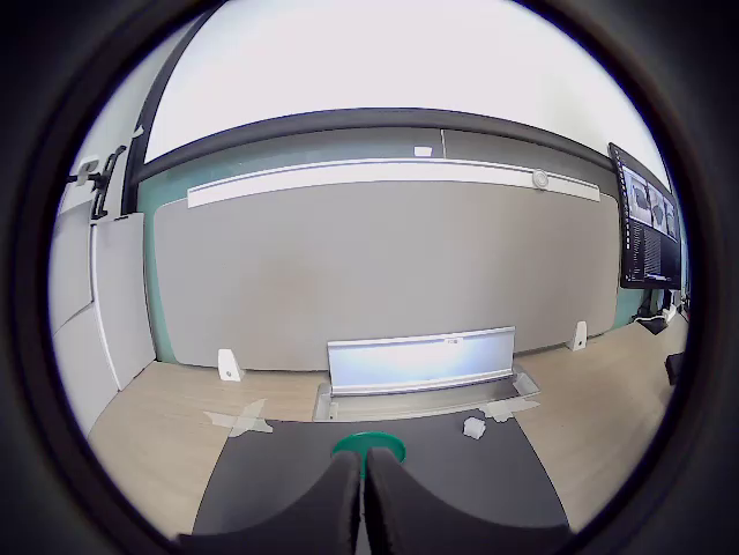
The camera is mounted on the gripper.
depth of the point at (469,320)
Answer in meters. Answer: 0.506 m
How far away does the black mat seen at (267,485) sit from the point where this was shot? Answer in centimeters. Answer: 27.1 cm
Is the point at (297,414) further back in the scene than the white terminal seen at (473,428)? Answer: yes
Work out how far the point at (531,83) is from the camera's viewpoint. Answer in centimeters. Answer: 39.5 cm
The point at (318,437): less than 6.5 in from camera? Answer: no
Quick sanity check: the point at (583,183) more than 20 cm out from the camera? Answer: yes
